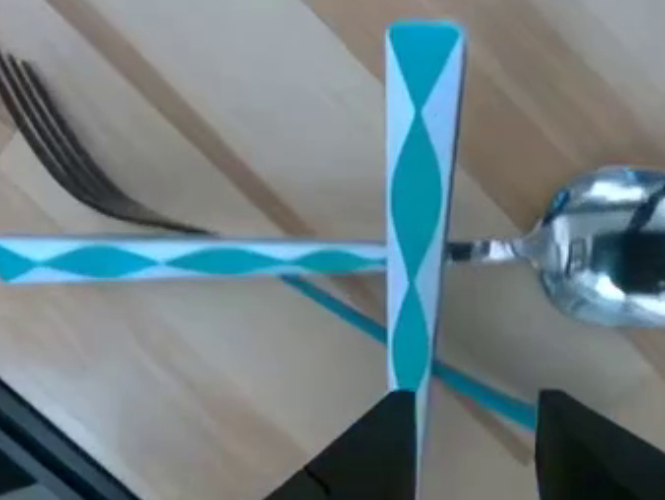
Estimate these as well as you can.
Query: i'm wondering: would 0.1 m forward leave the fingertips short of the dark fork located at (52, 140)?
(1) No
(2) Yes
Result: (1)
Query: If the robot picked up the dark fork located at (52, 140) and carried it over to the spoon located at (648, 247), would it move up or down in the image?
(1) down
(2) up
Result: (1)
Query: If the gripper travels 0.087 m the way it's pointing, do its fingertips stop short of the point level with the spoon located at (648, 247)?
(1) No
(2) Yes
Result: (1)
Query: Should the dark fork located at (52, 140) be moved right or left so that it lands in the horizontal middle of the photo?
(1) right
(2) left
Result: (1)
Query: From the camera's viewpoint, is the gripper to the left of the spoon located at (648, 247)?
(1) Yes
(2) No
Result: (1)
